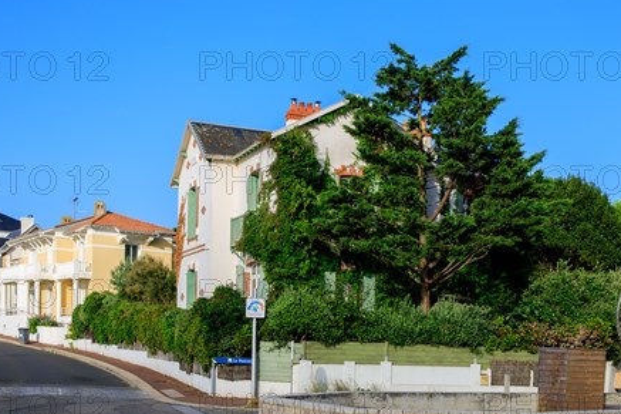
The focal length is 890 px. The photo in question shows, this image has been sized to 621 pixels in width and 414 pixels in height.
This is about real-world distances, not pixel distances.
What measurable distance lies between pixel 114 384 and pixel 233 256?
6725 mm

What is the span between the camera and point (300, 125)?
29.7 m

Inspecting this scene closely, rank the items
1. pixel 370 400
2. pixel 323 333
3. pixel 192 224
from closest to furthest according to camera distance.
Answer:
1. pixel 370 400
2. pixel 323 333
3. pixel 192 224

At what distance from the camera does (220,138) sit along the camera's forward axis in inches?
1402

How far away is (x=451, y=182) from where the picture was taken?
28.3 m

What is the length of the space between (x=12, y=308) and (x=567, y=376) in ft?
202

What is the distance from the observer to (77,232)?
55744 millimetres

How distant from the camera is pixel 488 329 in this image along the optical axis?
1062 inches

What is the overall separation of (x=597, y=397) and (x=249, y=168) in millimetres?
18342

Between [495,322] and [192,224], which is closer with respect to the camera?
[495,322]

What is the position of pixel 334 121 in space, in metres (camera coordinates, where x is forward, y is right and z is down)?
(30.33, 0.82, -2.90)

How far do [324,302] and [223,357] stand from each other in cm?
327

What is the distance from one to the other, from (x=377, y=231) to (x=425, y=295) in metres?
2.75

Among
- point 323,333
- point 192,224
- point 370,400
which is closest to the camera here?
point 370,400

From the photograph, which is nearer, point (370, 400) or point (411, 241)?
point (370, 400)

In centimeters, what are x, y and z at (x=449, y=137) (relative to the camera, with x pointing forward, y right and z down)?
(2792, 439, -219)

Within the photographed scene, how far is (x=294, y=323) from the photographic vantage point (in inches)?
978

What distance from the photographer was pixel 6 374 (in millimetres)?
30627

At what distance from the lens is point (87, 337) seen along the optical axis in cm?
4702

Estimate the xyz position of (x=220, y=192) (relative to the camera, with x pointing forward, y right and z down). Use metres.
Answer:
(33.94, -3.40, -0.54)

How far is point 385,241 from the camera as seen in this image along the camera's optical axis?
88.2 feet

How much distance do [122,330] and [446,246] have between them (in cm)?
1859

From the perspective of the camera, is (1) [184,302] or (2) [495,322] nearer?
(2) [495,322]
